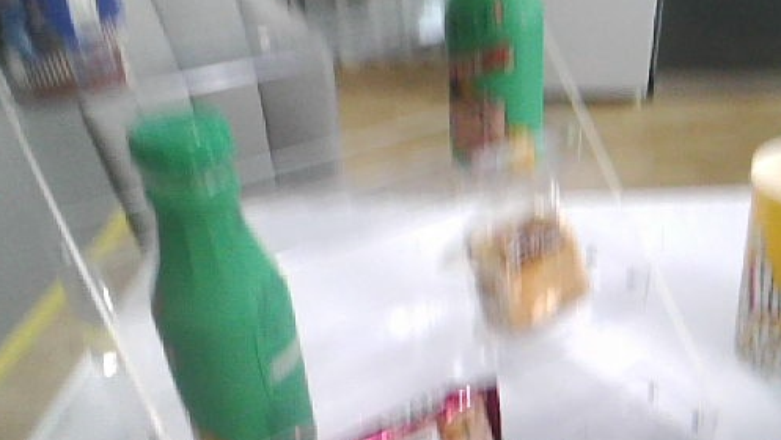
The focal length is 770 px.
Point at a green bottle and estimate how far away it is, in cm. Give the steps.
Location: (222, 308)
Edges: (153, 312), (279, 272)
Span in pixels = sqrt((279 - 153)^2 + (312 - 272)^2) = 132 px
Physical span: about 6.0 cm
Depth = focal length * physical span / span in pixels = 770 * 6.0 / 132 = 35.0 cm
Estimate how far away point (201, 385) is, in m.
0.386
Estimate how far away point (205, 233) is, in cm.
34.6
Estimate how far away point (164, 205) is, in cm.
33.5
